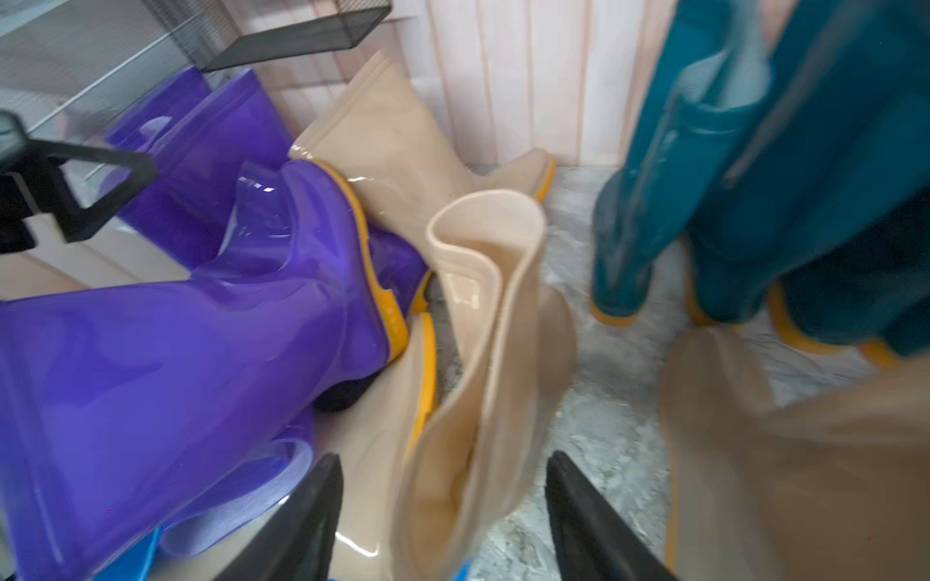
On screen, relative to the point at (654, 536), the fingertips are higher.
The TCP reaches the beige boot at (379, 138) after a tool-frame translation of 0.083 metres left, 0.063 metres up and 0.357 metres forward.
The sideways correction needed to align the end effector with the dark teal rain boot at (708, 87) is 0.144 metres right.
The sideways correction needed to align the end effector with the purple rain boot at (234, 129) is 0.257 metres left.
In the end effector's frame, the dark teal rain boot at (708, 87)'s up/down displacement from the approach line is 0.100 metres up.
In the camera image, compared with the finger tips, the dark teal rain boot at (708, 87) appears higher.
